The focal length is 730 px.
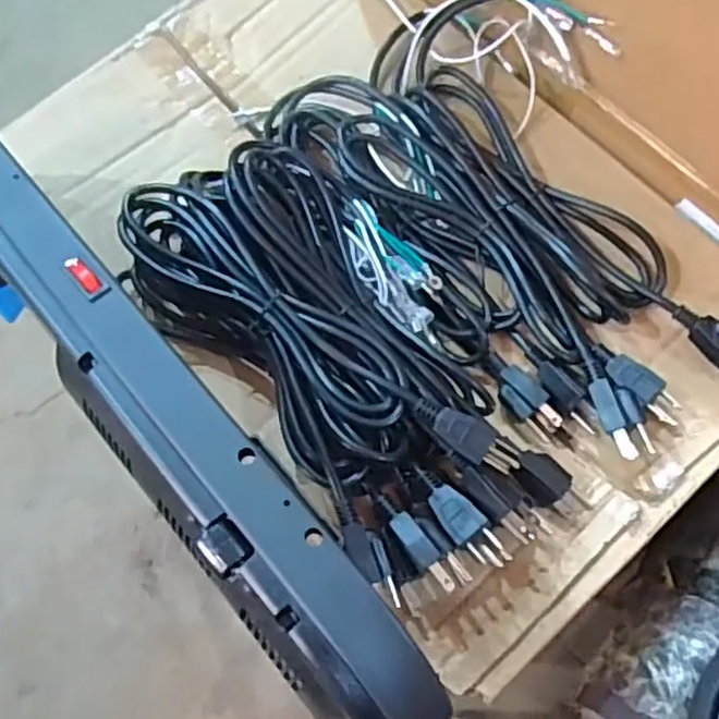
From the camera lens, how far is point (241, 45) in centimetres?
59.9

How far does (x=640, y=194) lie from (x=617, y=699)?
13.73 inches

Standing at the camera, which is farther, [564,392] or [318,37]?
[318,37]

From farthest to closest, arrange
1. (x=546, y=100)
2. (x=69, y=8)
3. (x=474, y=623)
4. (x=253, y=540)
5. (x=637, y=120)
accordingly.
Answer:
(x=69, y=8)
(x=546, y=100)
(x=637, y=120)
(x=474, y=623)
(x=253, y=540)

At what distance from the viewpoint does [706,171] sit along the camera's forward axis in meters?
0.49

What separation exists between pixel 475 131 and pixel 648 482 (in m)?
0.28

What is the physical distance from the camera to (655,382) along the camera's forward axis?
18.52 inches

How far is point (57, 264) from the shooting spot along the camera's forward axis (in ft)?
1.28

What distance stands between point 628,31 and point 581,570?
0.34m

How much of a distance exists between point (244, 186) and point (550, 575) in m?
0.32

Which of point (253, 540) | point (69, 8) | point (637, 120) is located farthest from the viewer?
point (69, 8)

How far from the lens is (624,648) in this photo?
506mm

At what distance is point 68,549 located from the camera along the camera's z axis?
1437 mm

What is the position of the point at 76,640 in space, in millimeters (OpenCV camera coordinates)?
(-533, 529, 1384)

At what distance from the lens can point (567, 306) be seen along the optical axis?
19.67 inches

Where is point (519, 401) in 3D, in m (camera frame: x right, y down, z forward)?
(0.107, 0.028, 0.494)

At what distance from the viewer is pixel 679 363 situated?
49.3 cm

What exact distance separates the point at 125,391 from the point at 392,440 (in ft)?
0.55

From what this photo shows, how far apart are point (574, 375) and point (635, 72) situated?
0.20 metres

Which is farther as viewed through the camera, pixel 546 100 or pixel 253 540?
pixel 546 100

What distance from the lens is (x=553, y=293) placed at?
503 millimetres

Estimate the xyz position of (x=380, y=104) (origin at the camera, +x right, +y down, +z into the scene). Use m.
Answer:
(0.016, -0.191, 0.549)

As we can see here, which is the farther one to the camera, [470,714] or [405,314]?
[470,714]
